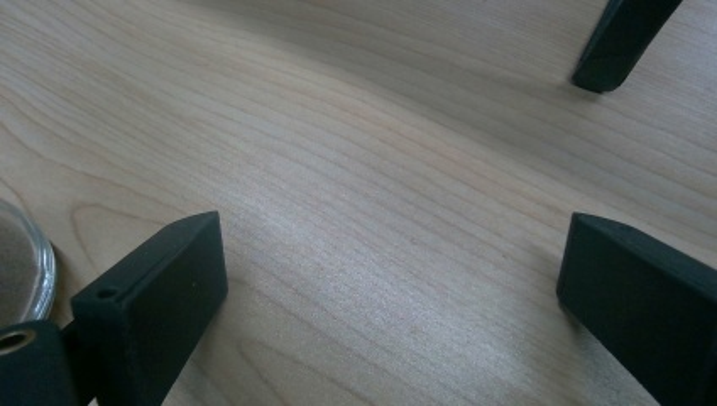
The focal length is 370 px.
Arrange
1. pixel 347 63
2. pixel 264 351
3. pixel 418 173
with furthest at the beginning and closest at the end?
pixel 347 63 → pixel 418 173 → pixel 264 351

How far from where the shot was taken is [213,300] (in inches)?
3.35

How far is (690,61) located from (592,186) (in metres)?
0.09

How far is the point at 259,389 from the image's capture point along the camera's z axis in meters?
0.10

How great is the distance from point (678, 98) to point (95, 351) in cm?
20.4

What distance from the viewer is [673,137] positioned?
5.43 inches

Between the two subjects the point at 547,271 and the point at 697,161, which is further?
the point at 697,161

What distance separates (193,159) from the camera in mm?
131

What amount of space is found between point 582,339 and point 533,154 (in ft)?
0.21

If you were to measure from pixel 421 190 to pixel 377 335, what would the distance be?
0.165 feet

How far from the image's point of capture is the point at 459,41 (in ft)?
0.53

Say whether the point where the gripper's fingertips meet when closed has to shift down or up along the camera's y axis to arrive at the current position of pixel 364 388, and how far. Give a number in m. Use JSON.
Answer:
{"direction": "down", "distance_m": 0.041}

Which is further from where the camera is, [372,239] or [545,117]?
[545,117]

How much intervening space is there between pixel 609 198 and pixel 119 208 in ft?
0.55

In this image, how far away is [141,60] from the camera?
0.15 metres

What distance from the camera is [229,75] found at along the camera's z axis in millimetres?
151

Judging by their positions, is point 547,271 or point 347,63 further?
point 347,63

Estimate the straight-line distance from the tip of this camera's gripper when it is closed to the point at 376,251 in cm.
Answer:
0.8

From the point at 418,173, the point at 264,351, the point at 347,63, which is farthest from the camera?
the point at 347,63

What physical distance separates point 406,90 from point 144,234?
0.357 feet

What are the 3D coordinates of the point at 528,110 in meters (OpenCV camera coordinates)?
(0.067, -0.037, 0.143)

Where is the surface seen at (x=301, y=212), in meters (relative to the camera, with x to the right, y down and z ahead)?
(-0.018, 0.003, 0.122)

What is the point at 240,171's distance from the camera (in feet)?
0.42

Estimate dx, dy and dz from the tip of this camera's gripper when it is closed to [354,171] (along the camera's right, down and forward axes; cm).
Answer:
(-1.0, -2.0, 1.7)

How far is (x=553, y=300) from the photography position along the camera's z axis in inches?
4.28

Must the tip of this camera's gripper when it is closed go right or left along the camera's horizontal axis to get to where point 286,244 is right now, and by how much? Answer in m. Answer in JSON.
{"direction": "left", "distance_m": 0.031}

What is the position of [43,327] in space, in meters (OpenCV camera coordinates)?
(-0.045, 0.018, 0.053)
